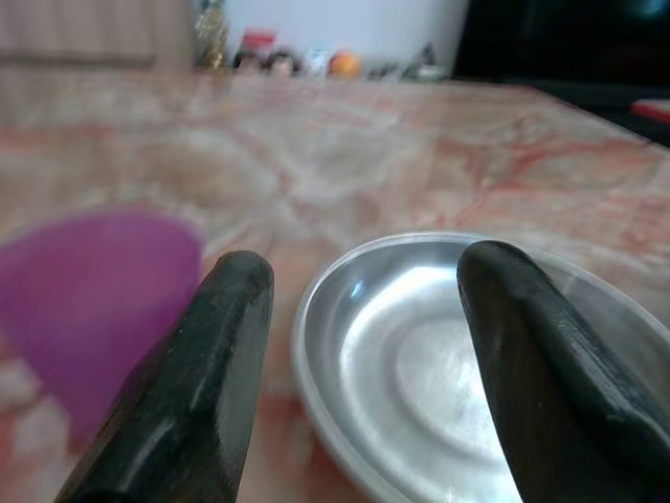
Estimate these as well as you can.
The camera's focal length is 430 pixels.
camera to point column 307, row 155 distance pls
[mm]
Around 481mm
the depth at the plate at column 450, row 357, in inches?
Around 9.3in
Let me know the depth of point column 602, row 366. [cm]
Around 6.1cm
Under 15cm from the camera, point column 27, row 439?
Nope
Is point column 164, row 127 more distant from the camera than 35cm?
Yep
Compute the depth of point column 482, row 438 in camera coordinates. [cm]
Around 19.7cm
